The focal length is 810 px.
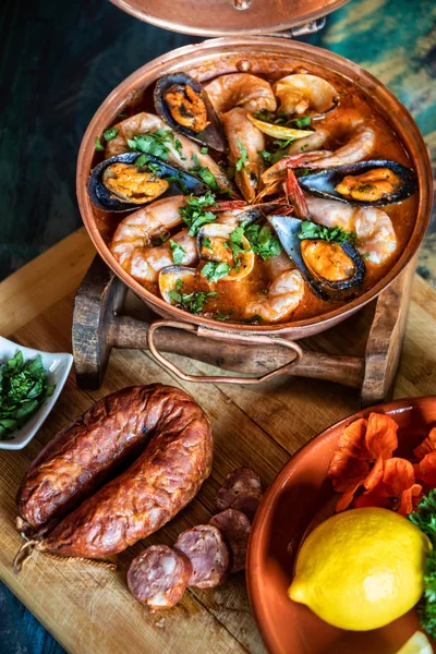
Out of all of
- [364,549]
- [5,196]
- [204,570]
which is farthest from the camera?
[5,196]

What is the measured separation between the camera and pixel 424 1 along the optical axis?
384 cm

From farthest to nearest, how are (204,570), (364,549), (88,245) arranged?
1. (88,245)
2. (204,570)
3. (364,549)

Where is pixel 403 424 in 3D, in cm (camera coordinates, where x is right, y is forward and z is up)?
(54, 235, -28)

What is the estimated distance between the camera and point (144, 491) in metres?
2.38

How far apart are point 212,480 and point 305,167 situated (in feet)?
3.50

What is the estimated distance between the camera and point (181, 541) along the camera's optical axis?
8.00ft

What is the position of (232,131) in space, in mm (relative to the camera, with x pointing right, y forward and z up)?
(50, 2732, 659)

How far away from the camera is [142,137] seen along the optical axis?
2699mm

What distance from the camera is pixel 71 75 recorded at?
12.9 ft

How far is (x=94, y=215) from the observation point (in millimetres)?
2664

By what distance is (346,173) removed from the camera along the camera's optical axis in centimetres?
264

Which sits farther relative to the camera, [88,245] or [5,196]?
[5,196]

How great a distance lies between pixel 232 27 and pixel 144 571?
1.82 meters

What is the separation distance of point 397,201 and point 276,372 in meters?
0.67

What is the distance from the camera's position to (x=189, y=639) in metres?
2.40

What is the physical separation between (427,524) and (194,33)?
5.82ft

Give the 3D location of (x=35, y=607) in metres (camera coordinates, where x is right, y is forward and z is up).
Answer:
(-0.56, 2.48, -0.86)

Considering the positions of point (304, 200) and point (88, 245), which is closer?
point (304, 200)

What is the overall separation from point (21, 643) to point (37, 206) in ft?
6.18

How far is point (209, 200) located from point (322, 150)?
16.9 inches

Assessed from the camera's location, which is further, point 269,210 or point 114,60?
point 114,60

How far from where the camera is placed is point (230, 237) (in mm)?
2547
